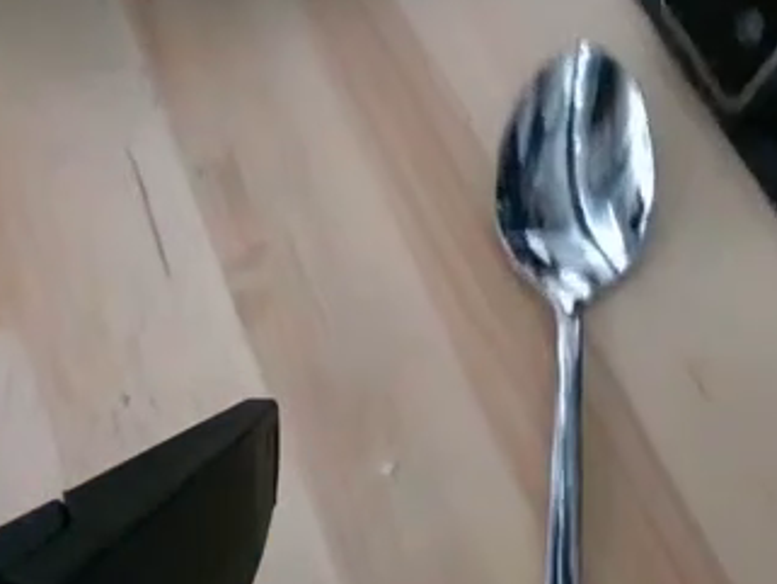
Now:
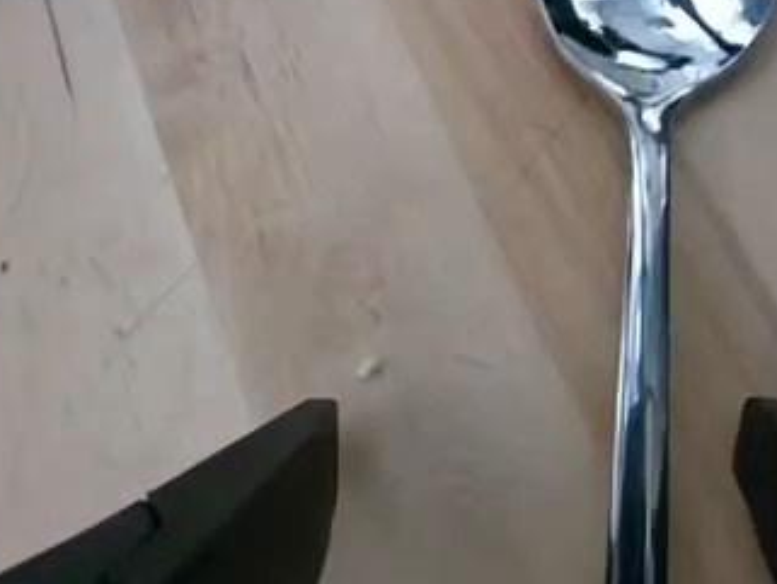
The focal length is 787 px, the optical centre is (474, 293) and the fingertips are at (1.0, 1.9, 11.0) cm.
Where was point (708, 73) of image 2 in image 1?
[604, 279]
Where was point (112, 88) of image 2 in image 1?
[198, 268]
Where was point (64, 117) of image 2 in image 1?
[164, 289]
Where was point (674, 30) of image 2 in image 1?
[584, 253]
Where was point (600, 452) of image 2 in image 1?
[538, 524]
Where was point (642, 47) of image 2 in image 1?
[565, 262]
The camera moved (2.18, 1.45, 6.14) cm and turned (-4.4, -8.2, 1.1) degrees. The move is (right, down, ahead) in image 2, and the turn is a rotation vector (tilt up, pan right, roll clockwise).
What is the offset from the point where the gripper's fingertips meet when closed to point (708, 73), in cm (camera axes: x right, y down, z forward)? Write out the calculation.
Same point in image 1: (604, 279)
Lens distortion: small
With the camera's turn undone = (604, 279) rotated by (4.4, 8.2, -1.1) degrees = (723, 213)
Disparity in y = 213 − 73 = 140 px
Pixels from centre = 213 − 293 = -80 px
Depth = (focal length × move down − pixels from centre × move ahead) / disparity = (787 × 1.45 − (-80) × 6.14) / 140 = (1141.15 − (-491.2)) / 140 = 1632.35 / 140 = 11.7 cm
Right of the camera = (x − centre x) × depth / focal length = (708 − 474) × 11.7 / 787 = 3.5 cm
Down from the camera = (y − centre y) × depth / focal length = (73 − 293) × 11.7 / 787 = -3.3 cm
Offset = (right, down, depth) − fingertips = (3.5, -3.3, 11.7) − (1.0, 1.9, 11.0) = (2.5, -5.2, 0.7) cm
Would closing now pinch that exact spot? no
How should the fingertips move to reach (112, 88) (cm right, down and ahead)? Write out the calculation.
Same point in image 1: (198, 268)
Lens distortion: small
With the camera's turn undone = (198, 268) rotated by (4.4, 8.2, -1.1) degrees = (317, 213)
Disparity in x = 317 − 112 = 205 px
Pixels from centre = 317 − 474 = -157 px
Depth = (focal length × move right − pixels from centre × move ahead) / disparity = (787 × 2.18 − (-157) × 6.14) / 205 = (1715.66 − (-963.98)) / 205 = 2679.64 / 205 = 13.1 cm
Right of the camera = (x − centre x) × depth / focal length = (112 − 474) × 13.1 / 787 = -6.0 cm
Down from the camera = (y − centre y) × depth / focal length = (88 − 293) × 13.1 / 787 = -3.4 cm
Offset = (right, down, depth) − fingertips = (-6.0, -3.4, 13.1) − (1.0, 1.9, 11.0) = (-7.0, -5.3, 2.1) cm
Would closing now pinch that exact spot? no
